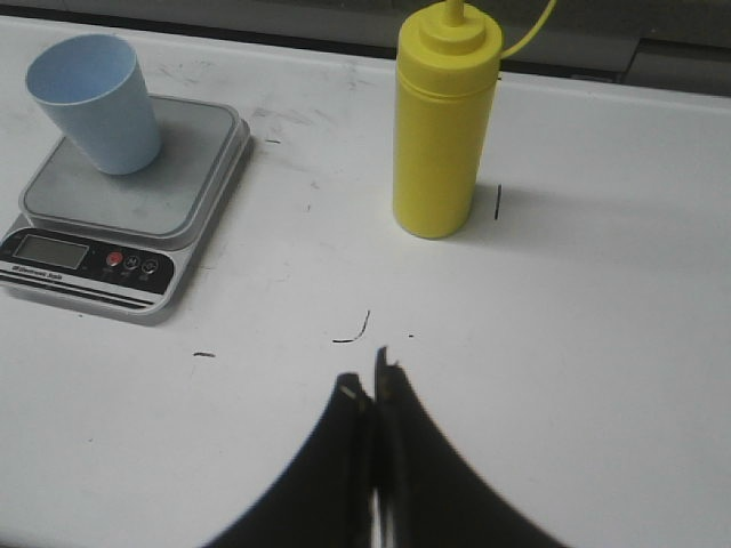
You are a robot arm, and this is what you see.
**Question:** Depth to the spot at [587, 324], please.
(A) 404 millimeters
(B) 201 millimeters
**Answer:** (A) 404 millimeters

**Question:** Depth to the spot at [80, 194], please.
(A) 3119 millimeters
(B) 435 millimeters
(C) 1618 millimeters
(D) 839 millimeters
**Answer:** (B) 435 millimeters

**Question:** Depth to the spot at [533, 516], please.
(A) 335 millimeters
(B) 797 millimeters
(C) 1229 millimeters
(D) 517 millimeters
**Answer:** (A) 335 millimeters

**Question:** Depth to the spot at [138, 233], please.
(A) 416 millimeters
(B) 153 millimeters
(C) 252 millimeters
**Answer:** (A) 416 millimeters

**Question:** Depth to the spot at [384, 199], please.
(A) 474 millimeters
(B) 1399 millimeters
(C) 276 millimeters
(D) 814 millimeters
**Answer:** (A) 474 millimeters

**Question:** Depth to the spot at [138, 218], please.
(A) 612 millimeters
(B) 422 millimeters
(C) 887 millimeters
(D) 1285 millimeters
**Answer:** (B) 422 millimeters

